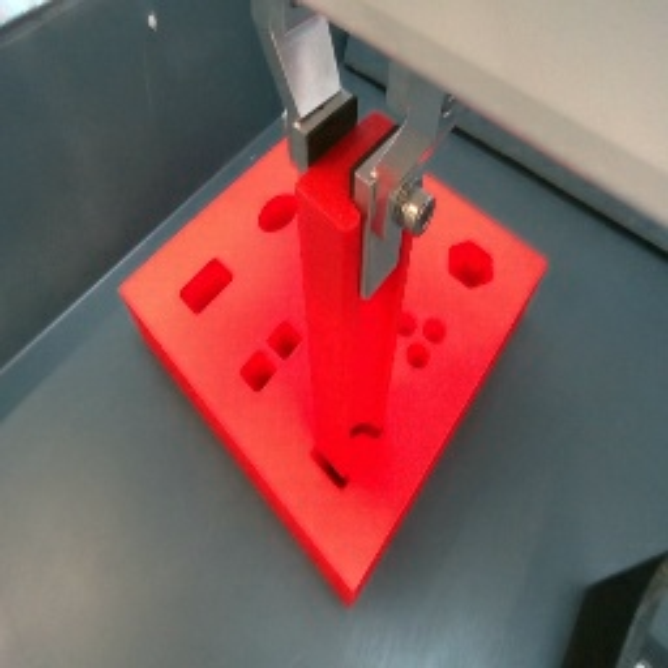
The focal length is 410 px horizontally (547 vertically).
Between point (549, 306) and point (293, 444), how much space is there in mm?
245

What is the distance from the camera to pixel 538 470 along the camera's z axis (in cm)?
28.8

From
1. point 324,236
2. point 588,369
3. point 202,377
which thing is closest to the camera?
point 324,236

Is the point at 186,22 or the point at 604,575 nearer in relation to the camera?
the point at 604,575

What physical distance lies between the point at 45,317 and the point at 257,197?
195 mm

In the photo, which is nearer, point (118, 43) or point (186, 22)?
point (118, 43)

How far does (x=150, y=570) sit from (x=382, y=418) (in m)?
0.169

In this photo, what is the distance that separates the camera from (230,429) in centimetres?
24.9

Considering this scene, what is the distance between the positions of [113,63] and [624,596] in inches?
17.28

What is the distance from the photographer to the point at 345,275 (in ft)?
0.443

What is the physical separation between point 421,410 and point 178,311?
0.570 feet

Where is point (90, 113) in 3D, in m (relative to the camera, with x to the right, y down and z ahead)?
(-0.190, -0.133, 0.324)

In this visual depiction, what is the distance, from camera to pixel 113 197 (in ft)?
1.168

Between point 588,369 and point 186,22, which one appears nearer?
point 588,369

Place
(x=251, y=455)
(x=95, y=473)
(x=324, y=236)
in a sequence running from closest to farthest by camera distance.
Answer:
(x=324, y=236) → (x=251, y=455) → (x=95, y=473)

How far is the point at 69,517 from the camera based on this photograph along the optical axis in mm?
277

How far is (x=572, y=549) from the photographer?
265 mm

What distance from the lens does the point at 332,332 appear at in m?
0.159

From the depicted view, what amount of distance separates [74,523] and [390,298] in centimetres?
25.1

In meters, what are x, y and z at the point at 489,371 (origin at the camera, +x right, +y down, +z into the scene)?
(0.123, 0.022, 0.307)

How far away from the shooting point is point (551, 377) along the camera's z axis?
0.320 meters

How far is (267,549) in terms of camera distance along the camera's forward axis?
0.267 meters

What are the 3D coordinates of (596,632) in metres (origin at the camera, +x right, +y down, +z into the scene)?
(0.147, 0.122, 0.220)
